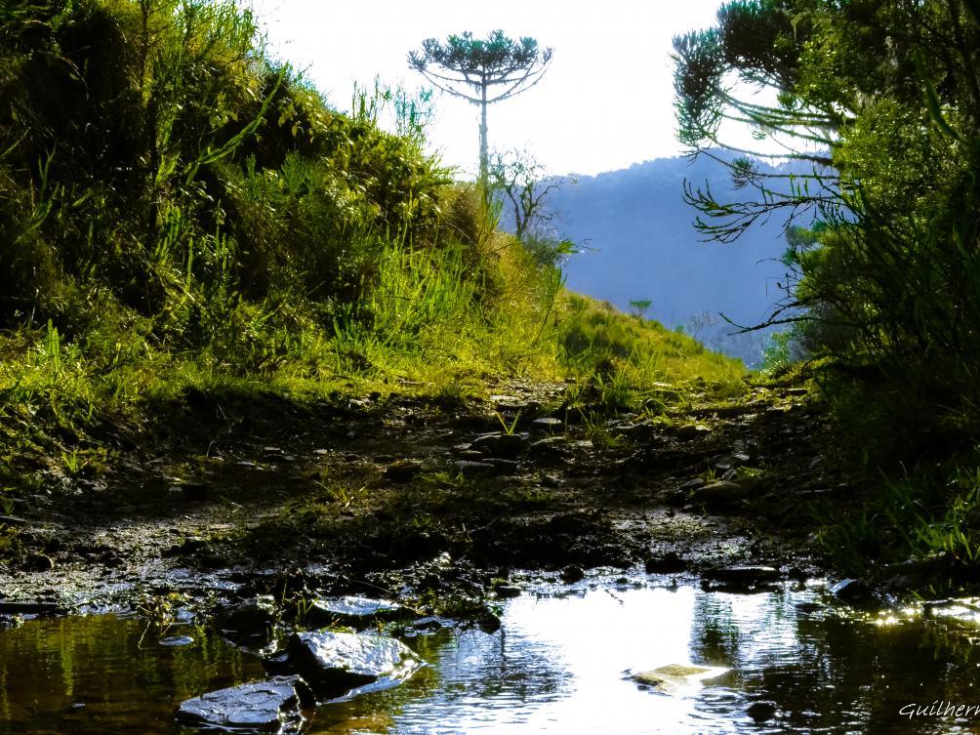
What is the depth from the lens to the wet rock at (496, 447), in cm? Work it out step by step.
Edge pixels: (470, 445), (528, 445)
True span parallel to the image plane ≈ 27.9 cm
Span in pixels = 528 - 470 = 58 px
Focal length ≈ 960 px
Depth = focal length × true span / span in pixels = 960 × 27.9 / 58 = 461.8 cm
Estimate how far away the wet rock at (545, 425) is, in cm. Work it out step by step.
Edge pixels: (531, 422), (564, 428)
True span parallel to the image plane ≈ 17.9 cm
Span in pixels = √((564 - 531)² + (428 - 422)²) = 34 px
Depth = focal length × true span / span in pixels = 960 × 17.9 / 34 = 505.4 cm
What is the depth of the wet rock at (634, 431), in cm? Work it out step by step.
Edge pixels: (613, 431), (654, 431)
True span parallel to the image plane ≈ 21.1 cm
Span in pixels = 654 - 613 = 41 px
Depth = focal length × true span / span in pixels = 960 × 21.1 / 41 = 494.0 cm
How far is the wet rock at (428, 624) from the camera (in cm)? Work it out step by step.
Edge pixels: (411, 626), (442, 624)
True span parallel to the image plane ≈ 7.7 cm
Span in pixels = √((442 - 411)² + (626 - 624)²) = 31 px
Depth = focal length × true span / span in pixels = 960 × 7.7 / 31 = 238.5 cm
